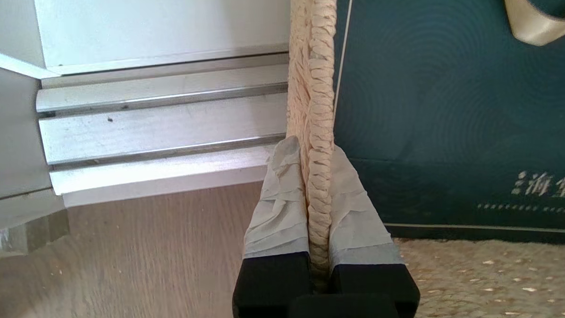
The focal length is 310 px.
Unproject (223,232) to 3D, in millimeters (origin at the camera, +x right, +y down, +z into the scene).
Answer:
(-67, 84, 347)

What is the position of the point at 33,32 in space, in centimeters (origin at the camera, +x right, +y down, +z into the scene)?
(-15.9, -8.1, 19.3)

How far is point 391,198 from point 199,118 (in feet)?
0.47

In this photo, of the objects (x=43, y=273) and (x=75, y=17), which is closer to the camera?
(x=75, y=17)

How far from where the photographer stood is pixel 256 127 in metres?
0.23

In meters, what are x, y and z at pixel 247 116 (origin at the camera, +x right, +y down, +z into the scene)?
(-0.027, -0.032, 0.232)

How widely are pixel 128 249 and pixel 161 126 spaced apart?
0.600ft

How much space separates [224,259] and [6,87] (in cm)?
25.1

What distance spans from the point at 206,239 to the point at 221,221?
0.088 feet

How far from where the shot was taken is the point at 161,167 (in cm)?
22.5

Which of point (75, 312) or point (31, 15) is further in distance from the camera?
point (75, 312)

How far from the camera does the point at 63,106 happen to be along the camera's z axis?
21.3 centimetres

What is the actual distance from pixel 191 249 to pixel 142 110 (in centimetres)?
18.6

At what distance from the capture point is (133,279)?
1.101 ft

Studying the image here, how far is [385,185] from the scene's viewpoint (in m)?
0.18

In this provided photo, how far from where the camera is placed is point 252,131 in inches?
9.18

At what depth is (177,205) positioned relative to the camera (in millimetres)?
341

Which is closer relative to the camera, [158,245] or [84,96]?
[84,96]

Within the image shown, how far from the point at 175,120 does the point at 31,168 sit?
0.10 meters

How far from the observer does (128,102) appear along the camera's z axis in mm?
219

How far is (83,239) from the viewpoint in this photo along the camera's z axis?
1.040ft
